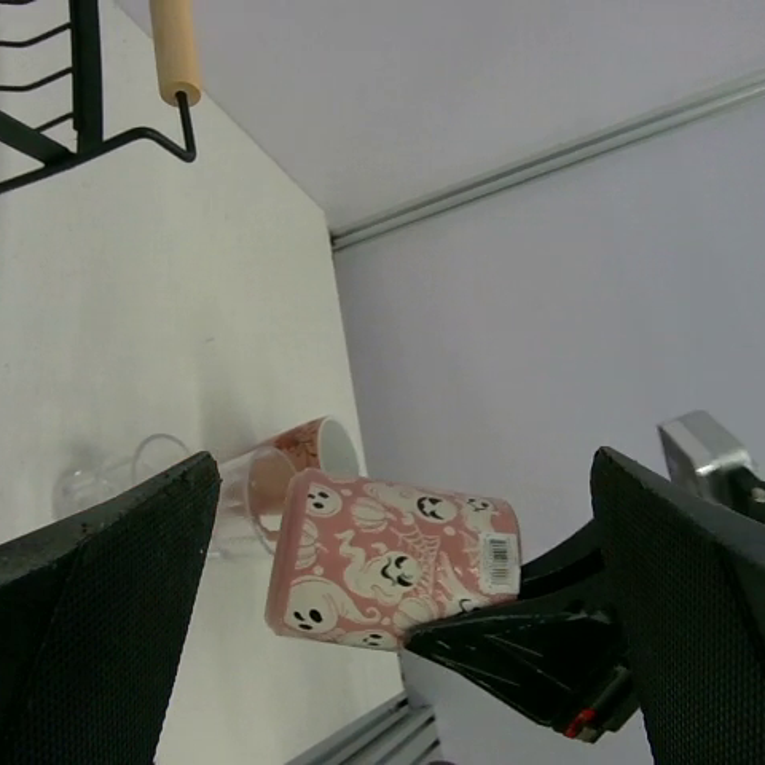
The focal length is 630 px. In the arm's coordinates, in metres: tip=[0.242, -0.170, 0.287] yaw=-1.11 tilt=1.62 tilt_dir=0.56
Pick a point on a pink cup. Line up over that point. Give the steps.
Pink cup: pixel (376, 558)
Going straight down, the gripper lands: left of the picture
Offset right in the picture ≈ 0.129 m
Offset up in the picture ≈ 0.060 m
Picture right, in the arm's axes = (cos(yaw), sin(yaw)) = (cos(-1.11), sin(-1.11)) = (0.445, -0.896)
Picture up, in the arm's axes = (-sin(yaw), cos(yaw)) = (0.896, 0.445)
Move = offset right * picture right + offset up * picture up = 0.129 * (0.445, -0.896) + 0.060 * (0.896, 0.445) = (0.111, -0.089) m
Goal = tip + move = (0.242, -0.170) + (0.111, -0.089) = (0.353, -0.259) m
Length of the move = sqrt(0.111^2 + (-0.089)^2) = 0.142 m
Lined up before moving (within 0.02 m)? 0.142 >= 0.02, so no
